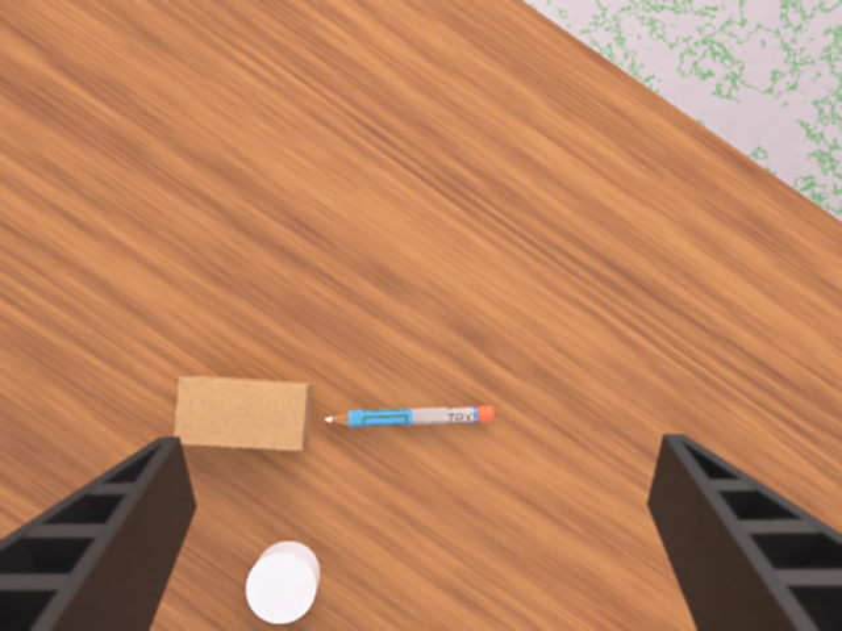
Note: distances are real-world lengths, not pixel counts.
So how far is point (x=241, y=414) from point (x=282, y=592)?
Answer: 8.7cm
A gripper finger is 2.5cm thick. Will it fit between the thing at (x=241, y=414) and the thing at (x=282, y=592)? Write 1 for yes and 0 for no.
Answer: 1
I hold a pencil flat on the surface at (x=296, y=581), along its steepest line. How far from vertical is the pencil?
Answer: 90°
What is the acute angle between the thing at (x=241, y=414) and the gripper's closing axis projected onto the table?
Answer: 4°
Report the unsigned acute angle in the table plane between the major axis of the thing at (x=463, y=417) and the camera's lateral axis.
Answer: 2°
